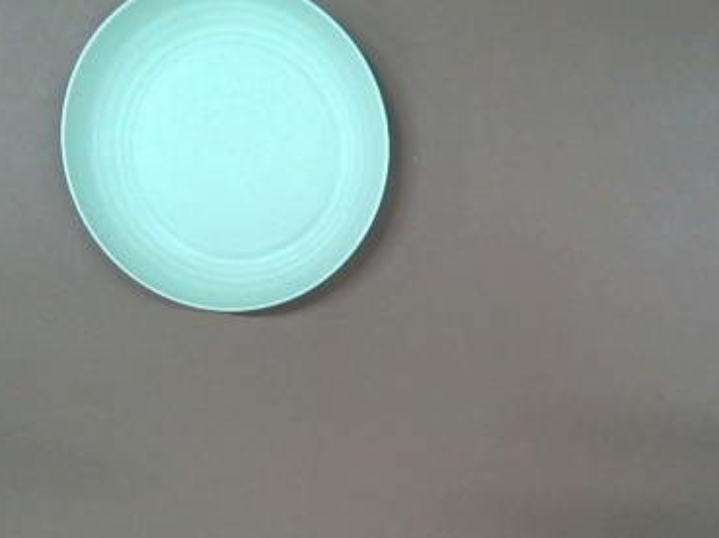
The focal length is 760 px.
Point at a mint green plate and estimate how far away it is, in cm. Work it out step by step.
Position in the image: (227, 129)
Edges: (104, 21), (344, 261)
Apparent size = sqrt((344 - 104)^2 + (261 - 21)^2) = 339 px
True size ≈ 22.5 cm
Distance = focal length * true size / apparent size = 760 * 22.5 / 339 = 50.4 cm
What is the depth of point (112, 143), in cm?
52.6
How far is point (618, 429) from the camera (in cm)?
55.6
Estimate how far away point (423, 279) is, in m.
0.540
